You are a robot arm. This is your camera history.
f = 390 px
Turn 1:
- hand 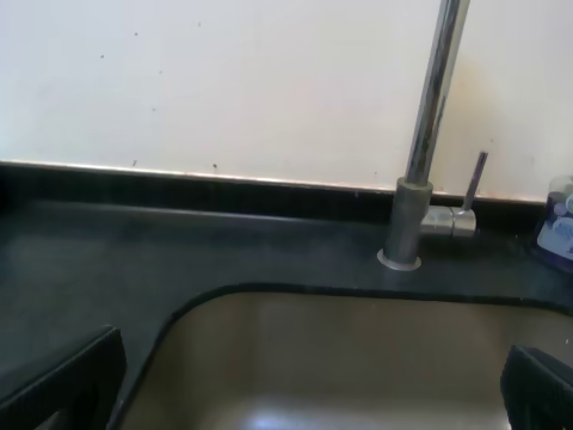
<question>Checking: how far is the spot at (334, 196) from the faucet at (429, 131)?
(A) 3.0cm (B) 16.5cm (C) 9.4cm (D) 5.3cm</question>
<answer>(B) 16.5cm</answer>
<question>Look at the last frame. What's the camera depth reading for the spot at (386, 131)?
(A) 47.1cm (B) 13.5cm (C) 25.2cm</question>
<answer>(A) 47.1cm</answer>
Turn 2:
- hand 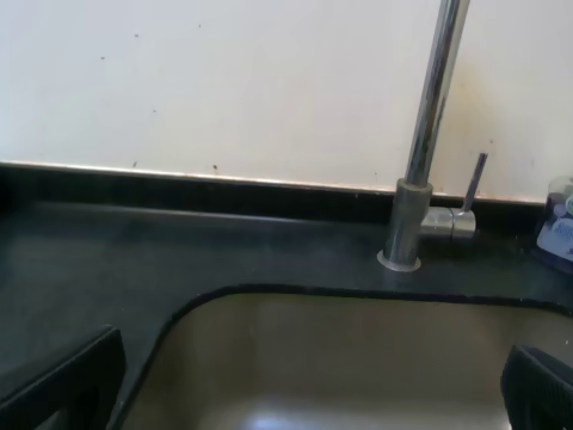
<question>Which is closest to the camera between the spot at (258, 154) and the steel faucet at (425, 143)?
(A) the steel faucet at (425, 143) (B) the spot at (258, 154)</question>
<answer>(A) the steel faucet at (425, 143)</answer>
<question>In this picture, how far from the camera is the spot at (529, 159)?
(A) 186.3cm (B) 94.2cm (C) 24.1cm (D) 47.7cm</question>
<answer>(D) 47.7cm</answer>
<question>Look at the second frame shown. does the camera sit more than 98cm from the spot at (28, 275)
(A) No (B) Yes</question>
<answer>(A) No</answer>
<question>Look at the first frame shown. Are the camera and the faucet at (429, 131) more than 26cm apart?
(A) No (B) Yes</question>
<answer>(B) Yes</answer>
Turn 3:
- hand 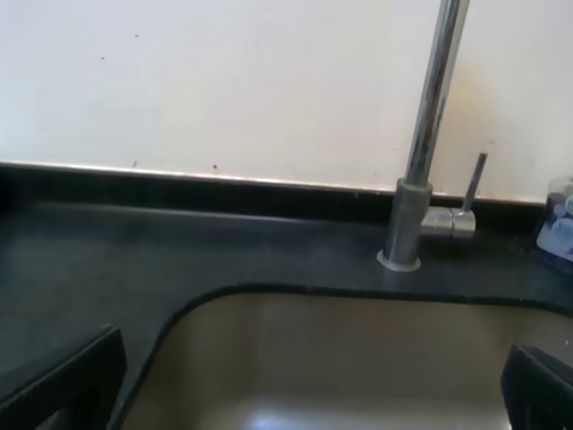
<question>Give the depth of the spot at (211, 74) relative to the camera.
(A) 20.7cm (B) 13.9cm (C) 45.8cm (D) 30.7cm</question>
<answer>(C) 45.8cm</answer>
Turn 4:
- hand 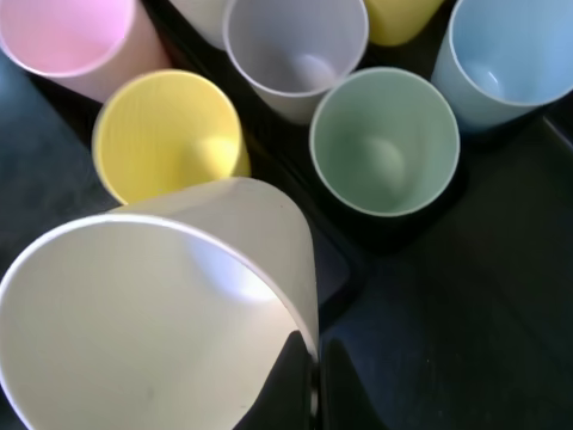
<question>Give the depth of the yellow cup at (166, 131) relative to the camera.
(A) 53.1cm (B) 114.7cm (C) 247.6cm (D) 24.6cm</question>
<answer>(D) 24.6cm</answer>
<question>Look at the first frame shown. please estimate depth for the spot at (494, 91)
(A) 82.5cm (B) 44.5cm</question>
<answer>(B) 44.5cm</answer>
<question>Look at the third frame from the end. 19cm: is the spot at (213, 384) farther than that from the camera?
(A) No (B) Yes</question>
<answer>(B) Yes</answer>
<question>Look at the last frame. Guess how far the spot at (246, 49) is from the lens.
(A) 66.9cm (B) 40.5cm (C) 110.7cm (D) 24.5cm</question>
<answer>(D) 24.5cm</answer>
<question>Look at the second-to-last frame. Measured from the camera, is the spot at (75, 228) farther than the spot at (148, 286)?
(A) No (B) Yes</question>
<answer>(B) Yes</answer>
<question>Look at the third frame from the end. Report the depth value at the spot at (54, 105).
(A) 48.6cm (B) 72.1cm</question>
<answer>(A) 48.6cm</answer>
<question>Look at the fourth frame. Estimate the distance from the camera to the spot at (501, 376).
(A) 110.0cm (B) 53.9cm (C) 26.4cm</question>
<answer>(C) 26.4cm</answer>
